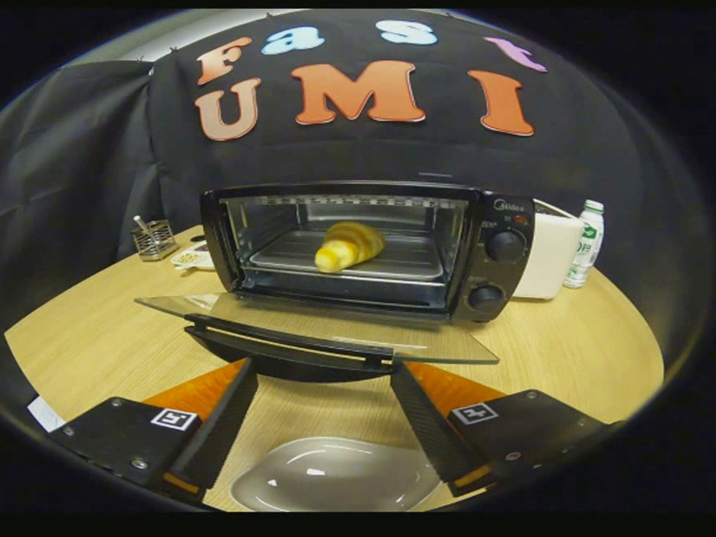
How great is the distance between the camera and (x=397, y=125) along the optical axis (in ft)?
1.880

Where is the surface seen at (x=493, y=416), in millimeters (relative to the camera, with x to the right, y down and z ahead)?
(56, 49, 77)

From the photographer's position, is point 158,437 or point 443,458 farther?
point 443,458

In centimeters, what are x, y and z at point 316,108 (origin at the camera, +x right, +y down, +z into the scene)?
(-6.8, -42.9, 59.0)

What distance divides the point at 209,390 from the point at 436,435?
0.094 metres

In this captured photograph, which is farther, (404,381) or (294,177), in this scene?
(294,177)

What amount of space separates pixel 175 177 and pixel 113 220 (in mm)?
287

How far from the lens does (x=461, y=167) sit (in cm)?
58.2

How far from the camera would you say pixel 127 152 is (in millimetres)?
609

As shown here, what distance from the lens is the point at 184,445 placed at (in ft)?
0.180

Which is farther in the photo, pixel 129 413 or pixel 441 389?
pixel 441 389

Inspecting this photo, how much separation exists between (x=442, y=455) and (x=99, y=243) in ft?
3.521

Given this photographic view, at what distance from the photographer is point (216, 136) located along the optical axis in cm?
68.0

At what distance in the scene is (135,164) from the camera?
662 mm

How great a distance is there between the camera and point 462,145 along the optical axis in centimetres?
55.0

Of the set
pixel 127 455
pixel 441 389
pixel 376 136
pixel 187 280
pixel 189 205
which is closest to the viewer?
pixel 127 455

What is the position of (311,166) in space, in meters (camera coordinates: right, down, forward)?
(-0.109, -0.284, 0.696)

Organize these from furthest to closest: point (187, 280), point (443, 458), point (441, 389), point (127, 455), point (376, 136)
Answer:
point (376, 136)
point (187, 280)
point (441, 389)
point (443, 458)
point (127, 455)

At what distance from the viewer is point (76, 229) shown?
491mm

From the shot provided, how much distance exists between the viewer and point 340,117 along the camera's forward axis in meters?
0.594

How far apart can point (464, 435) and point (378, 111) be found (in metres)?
0.667

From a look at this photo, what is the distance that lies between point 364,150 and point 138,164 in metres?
0.802

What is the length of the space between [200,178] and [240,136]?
23.6cm
